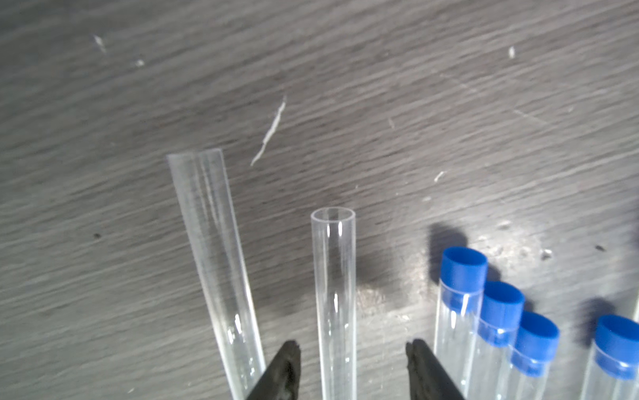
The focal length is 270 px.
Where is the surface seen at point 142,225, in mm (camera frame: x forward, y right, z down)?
(105, -65, 9)

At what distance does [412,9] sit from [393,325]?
108 millimetres

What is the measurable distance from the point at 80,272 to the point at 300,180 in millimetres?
93

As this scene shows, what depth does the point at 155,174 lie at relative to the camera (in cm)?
10.0

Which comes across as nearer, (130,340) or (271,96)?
(271,96)

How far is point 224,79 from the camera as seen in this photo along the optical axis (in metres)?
0.091

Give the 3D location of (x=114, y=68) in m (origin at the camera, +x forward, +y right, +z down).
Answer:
(0.093, -0.065, -0.039)

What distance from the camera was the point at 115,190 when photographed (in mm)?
103

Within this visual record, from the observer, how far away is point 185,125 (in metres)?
0.095

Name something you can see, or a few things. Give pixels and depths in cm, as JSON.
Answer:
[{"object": "uncapped test tube", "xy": [335, 285], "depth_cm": 10.4}, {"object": "table", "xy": [85, 99], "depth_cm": 9.6}]

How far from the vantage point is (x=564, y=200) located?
9.0 cm

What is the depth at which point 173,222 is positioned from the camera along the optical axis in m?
0.104

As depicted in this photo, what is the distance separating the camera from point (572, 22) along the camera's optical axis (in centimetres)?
7.7

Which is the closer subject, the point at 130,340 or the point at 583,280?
the point at 583,280

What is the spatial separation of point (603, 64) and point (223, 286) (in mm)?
153

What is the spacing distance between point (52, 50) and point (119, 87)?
0.021 m

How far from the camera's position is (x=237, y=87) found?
3.58 inches
